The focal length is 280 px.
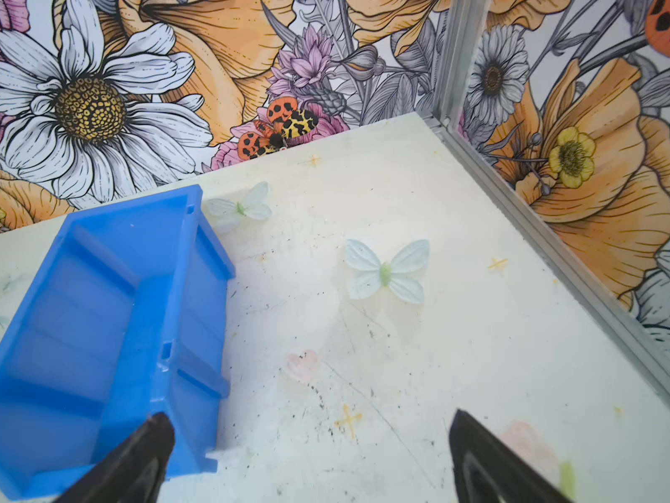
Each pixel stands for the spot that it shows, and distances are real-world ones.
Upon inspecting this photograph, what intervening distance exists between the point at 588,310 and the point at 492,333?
98mm

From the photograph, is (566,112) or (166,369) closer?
(166,369)

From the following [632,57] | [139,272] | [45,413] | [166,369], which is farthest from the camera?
[139,272]

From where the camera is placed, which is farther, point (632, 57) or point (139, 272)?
point (139, 272)

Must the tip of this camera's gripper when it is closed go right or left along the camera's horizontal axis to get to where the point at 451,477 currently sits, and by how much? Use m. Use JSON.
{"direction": "right", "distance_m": 0.102}

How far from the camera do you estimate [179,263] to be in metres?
0.230

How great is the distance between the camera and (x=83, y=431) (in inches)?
9.46

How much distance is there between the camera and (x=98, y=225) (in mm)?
287

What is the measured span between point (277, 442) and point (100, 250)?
0.281m

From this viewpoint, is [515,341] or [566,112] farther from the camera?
[566,112]

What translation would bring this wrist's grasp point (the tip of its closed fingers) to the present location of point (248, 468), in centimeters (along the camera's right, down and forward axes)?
(-6.7, 12.6, 14.5)

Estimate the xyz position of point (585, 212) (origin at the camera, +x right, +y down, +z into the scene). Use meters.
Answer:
(0.298, -0.043, 0.369)

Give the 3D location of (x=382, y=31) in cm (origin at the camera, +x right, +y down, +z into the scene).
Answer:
(6.9, -31.0, 44.7)

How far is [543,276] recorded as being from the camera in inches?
12.79

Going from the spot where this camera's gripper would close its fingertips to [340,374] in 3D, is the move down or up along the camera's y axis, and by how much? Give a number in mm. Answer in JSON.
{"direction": "down", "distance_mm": 61}

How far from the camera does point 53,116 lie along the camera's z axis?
383mm

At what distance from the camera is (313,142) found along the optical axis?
0.508 m

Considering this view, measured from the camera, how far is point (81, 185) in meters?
0.461

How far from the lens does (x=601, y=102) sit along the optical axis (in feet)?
1.070

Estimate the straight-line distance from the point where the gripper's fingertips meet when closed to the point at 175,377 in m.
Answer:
0.139

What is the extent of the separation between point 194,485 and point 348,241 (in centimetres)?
28.9

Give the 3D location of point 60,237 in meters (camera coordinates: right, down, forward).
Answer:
(-0.282, -0.014, 0.264)

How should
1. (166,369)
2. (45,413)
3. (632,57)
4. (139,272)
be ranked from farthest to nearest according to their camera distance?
(139,272), (632,57), (45,413), (166,369)

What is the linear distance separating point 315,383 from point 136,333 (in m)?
0.225

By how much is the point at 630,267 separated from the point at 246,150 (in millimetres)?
548

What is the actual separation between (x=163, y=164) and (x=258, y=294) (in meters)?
0.321

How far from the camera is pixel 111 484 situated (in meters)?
0.059
